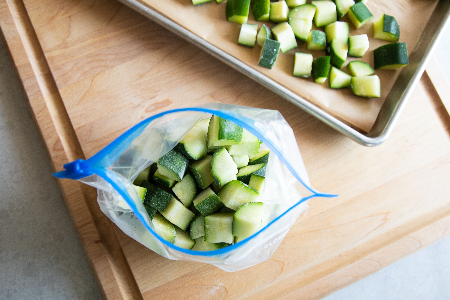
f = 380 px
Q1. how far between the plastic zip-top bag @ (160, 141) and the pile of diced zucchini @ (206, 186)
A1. About 55 mm.

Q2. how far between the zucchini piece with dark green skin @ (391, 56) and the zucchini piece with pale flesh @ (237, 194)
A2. About 217 mm.

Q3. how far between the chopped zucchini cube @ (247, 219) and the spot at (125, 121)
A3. About 168 mm.

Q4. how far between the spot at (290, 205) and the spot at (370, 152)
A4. About 137 mm.

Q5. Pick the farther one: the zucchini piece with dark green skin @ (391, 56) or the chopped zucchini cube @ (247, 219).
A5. The zucchini piece with dark green skin lies farther out.

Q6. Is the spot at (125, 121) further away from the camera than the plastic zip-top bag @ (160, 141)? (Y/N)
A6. Y

